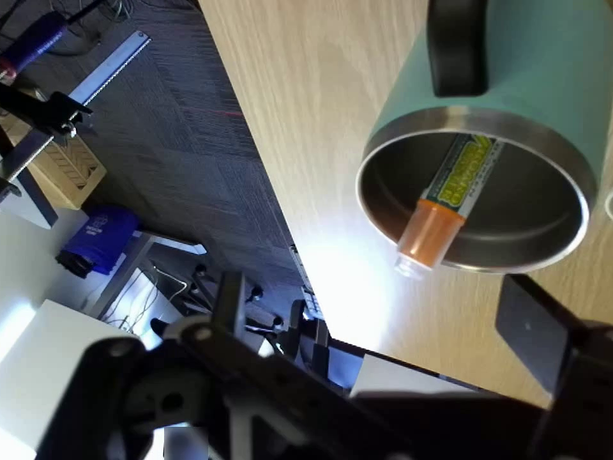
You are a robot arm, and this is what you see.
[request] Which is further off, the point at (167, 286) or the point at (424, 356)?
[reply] The point at (167, 286).
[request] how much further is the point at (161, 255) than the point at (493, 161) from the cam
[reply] Approx. 2.67 metres.
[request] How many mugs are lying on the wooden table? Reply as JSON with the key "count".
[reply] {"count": 1}
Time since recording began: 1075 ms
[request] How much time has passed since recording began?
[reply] 1075 ms
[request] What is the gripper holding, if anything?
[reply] The gripper isn't holding anything.
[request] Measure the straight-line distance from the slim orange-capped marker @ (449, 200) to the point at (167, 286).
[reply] Approx. 3.19 metres.
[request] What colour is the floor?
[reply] Dark grey
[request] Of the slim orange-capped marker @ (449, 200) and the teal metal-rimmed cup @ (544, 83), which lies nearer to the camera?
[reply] The teal metal-rimmed cup.
